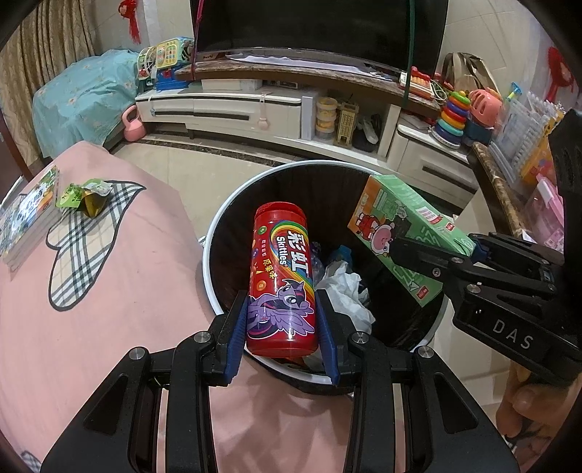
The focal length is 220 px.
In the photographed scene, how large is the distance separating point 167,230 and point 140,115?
1513mm

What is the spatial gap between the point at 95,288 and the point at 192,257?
11.3 centimetres

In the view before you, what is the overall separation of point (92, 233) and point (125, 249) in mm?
74

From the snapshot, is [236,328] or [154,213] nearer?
[236,328]

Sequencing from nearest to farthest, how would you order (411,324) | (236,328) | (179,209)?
(236,328), (411,324), (179,209)

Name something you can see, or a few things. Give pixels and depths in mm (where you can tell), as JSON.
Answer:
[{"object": "round white-rimmed trash bin", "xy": [218, 233], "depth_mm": 176}, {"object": "carton", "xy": [399, 233], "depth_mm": 125}, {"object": "TV cabinet", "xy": [254, 109], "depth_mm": 891}, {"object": "green-yellow wrapper", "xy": [85, 193]}, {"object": "pink-clothed table", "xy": [91, 290], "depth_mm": 163}]

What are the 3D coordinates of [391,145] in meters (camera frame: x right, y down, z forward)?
(0.470, -0.394, 0.802)

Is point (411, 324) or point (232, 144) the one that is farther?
point (232, 144)

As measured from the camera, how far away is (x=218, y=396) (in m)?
0.120

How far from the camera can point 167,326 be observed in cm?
14.8

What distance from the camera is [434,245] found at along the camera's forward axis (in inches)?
4.13

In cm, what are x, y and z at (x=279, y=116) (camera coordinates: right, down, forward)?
(-0.4, -53.7, 88.6)

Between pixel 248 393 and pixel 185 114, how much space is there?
1.322 metres

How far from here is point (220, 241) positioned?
17.9 centimetres

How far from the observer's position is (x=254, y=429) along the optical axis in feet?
0.357

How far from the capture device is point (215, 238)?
0.172 meters

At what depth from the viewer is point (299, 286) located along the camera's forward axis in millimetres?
104

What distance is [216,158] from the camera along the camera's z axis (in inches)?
42.09
